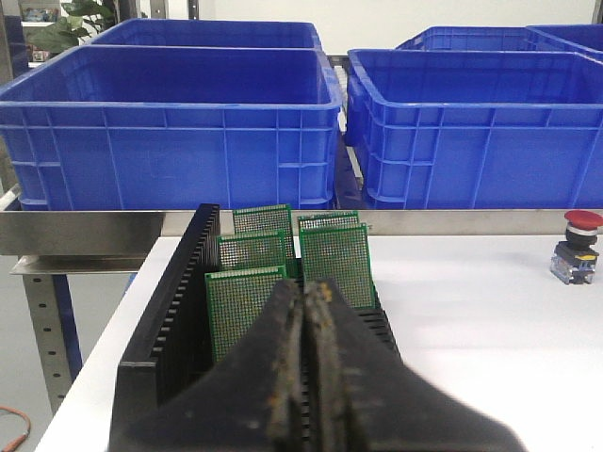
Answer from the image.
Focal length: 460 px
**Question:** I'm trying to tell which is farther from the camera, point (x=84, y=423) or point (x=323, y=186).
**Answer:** point (x=323, y=186)

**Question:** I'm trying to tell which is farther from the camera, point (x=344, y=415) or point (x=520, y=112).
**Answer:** point (x=520, y=112)

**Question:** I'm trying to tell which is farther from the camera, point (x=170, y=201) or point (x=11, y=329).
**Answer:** point (x=11, y=329)

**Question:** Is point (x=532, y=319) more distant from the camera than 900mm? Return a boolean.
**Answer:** false

